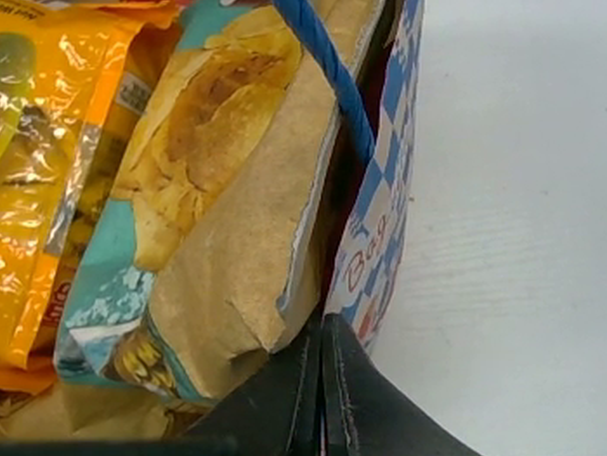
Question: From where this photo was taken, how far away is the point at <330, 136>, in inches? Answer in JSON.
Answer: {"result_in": 5.2}

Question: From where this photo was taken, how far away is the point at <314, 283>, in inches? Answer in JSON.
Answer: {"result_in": 5.2}

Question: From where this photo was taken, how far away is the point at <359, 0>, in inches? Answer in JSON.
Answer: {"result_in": 6.1}

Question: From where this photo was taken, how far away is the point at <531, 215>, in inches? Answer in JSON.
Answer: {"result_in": 16.1}

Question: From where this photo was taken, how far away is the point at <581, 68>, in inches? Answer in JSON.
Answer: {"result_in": 16.8}

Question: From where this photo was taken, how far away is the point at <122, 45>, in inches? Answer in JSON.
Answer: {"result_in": 9.8}

